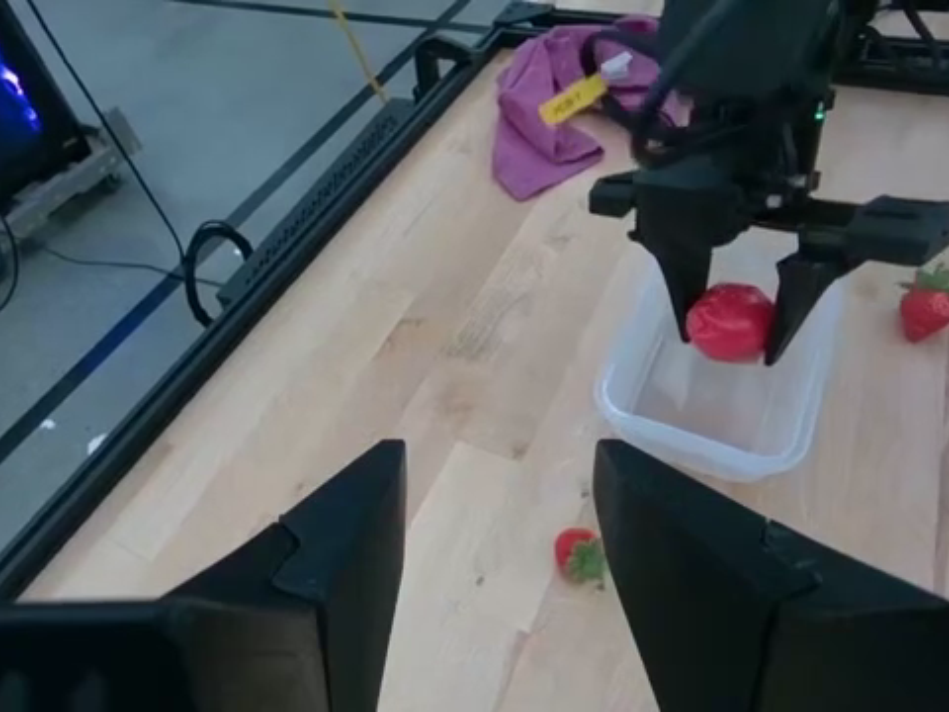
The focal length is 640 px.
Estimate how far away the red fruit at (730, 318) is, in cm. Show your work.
Actual size ≈ 4.4 cm
Opposite edges: (730, 283), (730, 360)
Size in the image = 360 - 283 = 77 px
Depth = focal length · actual size / size in the image = 640 · 4.4 / 77 = 36.6 cm
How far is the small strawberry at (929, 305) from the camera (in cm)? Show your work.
Actual size ≈ 3.5 cm
Opposite edges: (912, 282), (944, 325)
Size in the image = √((944 - 912)² + (325 - 282)²) = 54 px
Depth = focal length · actual size / size in the image = 640 · 3.5 / 54 = 41.5 cm
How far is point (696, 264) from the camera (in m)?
0.37
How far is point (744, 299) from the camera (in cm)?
35.8
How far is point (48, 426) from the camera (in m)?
1.65
